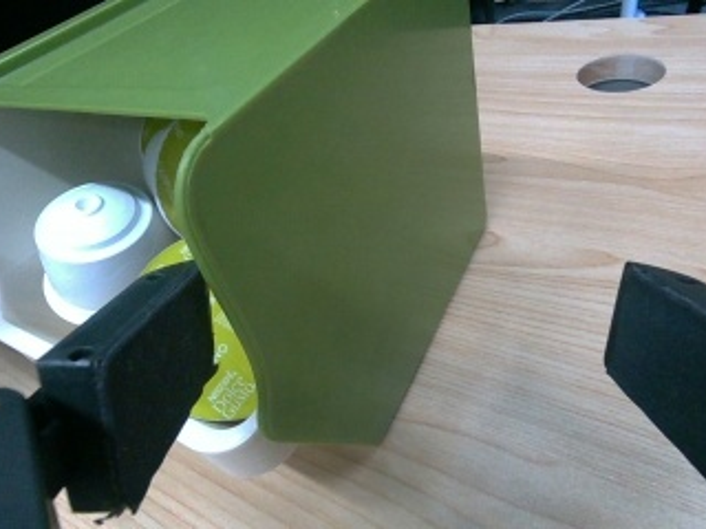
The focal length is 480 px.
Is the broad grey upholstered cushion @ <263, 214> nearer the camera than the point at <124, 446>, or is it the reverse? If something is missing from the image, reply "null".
null

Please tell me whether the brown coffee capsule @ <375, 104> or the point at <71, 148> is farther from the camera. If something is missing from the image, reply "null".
null

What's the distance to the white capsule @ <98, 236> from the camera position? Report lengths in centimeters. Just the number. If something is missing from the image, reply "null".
15.4

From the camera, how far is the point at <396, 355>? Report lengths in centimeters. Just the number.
16.6

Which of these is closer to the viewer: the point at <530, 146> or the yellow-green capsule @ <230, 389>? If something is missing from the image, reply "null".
yellow-green capsule @ <230, 389>

